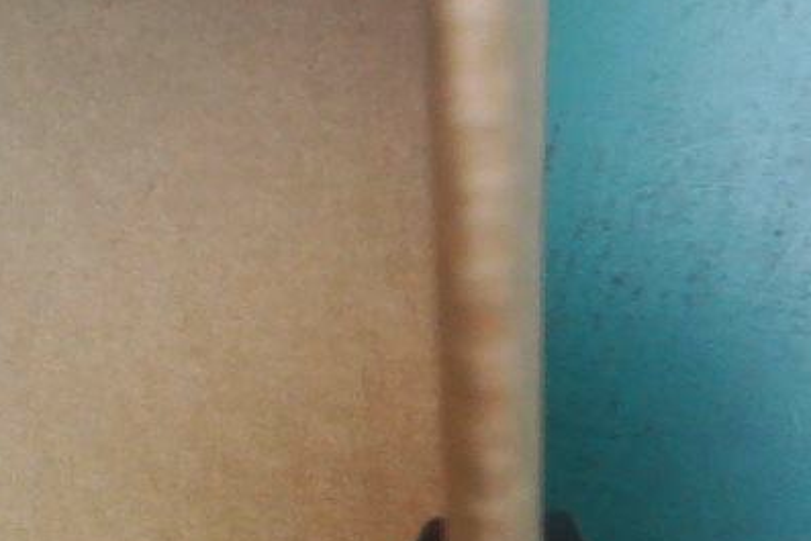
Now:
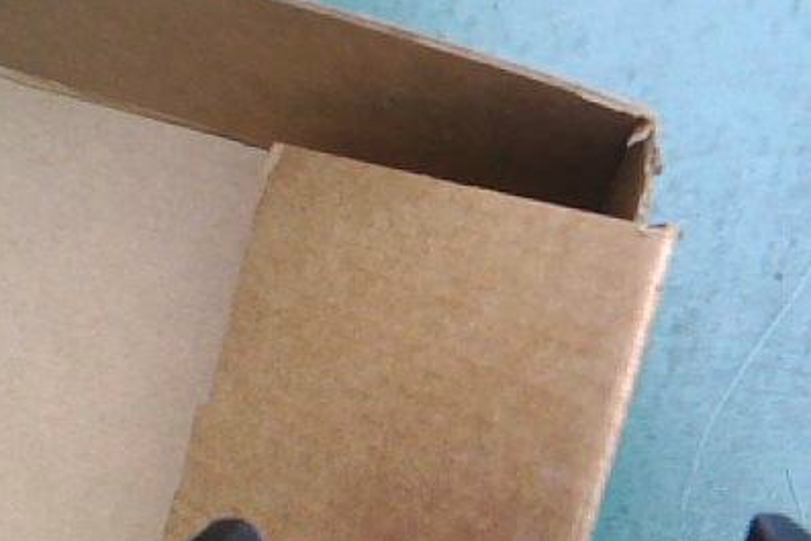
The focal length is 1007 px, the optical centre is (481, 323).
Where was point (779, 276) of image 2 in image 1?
[778, 233]
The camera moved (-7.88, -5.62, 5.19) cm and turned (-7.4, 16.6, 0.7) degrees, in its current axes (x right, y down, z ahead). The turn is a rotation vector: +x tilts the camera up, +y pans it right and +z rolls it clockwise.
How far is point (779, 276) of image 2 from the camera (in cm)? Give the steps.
In image 1: (778, 233)
Lens distortion: small
Without the rotation = (778, 233) rotated by (7.4, -16.6, -0.7) degrees = (479, 103)
Parallax in x = 479 - 779 = -300 px
Pixels from centre = 479 - 481 = -2 px
Depth = (focal length * move right - pixels from centre * move ahead) / parallax = (1007 * (-7.88) - (-2) * 5.19) / (-300) = (-7935.16 - (-10.38)) / (-300) = -7924.78 / (-300) = 26.4 cm
